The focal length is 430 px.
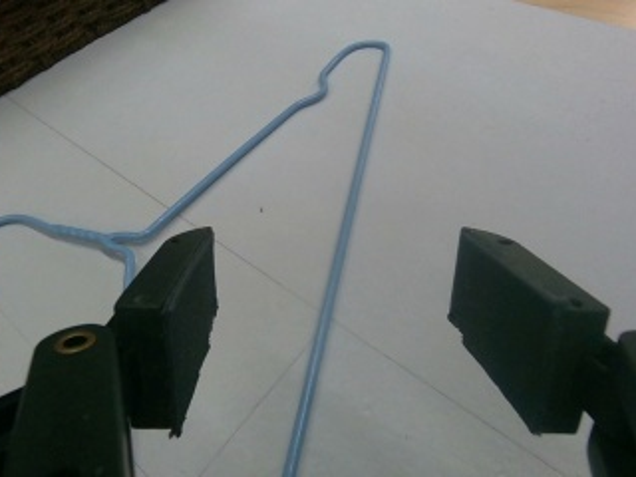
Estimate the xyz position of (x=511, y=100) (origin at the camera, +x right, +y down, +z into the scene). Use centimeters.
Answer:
(11.8, -8.5, 27.0)

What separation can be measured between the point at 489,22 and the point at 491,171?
0.15 m

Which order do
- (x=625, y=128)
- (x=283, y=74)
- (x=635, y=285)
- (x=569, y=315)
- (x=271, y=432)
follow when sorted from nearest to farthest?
(x=569, y=315), (x=271, y=432), (x=635, y=285), (x=625, y=128), (x=283, y=74)

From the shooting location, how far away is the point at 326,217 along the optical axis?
8.78 inches

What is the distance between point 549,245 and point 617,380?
15.6 cm

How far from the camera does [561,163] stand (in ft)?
0.78

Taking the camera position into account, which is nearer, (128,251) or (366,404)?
(366,404)

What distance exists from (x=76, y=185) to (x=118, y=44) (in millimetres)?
149

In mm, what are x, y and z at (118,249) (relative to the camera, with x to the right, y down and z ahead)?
(-101, 6, 213)

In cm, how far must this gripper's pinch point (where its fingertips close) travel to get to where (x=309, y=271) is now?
9.2

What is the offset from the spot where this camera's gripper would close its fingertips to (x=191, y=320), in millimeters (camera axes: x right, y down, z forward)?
(-27, 10, -30)

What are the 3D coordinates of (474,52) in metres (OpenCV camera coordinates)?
(0.106, -0.128, 0.301)

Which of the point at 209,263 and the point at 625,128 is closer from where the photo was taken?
the point at 209,263

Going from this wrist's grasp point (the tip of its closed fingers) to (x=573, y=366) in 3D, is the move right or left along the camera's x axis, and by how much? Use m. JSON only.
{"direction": "right", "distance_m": 0.038}

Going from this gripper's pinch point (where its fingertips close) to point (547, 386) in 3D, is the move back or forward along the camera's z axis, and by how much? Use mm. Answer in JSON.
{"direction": "back", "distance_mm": 40}

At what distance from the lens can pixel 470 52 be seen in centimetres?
30.1

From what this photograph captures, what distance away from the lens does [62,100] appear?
291mm

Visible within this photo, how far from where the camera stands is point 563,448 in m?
0.16

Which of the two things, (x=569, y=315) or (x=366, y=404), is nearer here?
(x=569, y=315)

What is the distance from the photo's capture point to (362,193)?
0.23m

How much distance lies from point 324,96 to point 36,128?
0.627 feet

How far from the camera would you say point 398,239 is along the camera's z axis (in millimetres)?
213

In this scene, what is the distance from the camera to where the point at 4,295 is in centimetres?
20.2

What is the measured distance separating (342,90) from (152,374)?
0.25m

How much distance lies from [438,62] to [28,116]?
0.920 ft

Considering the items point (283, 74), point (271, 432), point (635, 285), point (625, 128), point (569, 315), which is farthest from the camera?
point (283, 74)

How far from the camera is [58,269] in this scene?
21.0 centimetres
